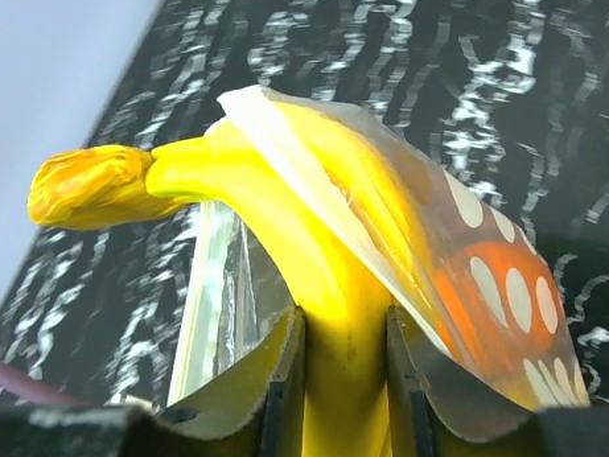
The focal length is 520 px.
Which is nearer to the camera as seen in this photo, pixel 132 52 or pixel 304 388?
pixel 304 388

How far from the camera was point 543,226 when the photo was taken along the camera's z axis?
400mm

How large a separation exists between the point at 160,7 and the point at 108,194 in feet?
2.261

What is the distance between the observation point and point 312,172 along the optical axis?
0.139 meters

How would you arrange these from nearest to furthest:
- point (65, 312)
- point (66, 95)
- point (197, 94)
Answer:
point (65, 312)
point (197, 94)
point (66, 95)

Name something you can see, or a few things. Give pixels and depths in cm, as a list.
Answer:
- yellow banana (334, 325): 13.1 cm

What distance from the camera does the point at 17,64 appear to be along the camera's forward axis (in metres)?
0.667

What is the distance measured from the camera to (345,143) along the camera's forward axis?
0.144 metres

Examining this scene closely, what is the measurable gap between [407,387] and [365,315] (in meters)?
0.046

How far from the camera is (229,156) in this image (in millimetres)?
152

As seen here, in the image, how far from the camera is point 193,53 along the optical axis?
0.685 metres

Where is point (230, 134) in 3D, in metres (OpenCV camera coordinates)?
(-0.022, -0.028, 0.157)

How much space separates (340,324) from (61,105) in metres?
0.698

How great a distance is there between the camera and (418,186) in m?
0.159

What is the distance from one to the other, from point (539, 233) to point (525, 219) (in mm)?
16

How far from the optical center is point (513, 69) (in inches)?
18.43

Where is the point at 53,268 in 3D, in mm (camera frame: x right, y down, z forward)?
(-299, 49, 643)

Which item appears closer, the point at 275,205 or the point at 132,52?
the point at 275,205
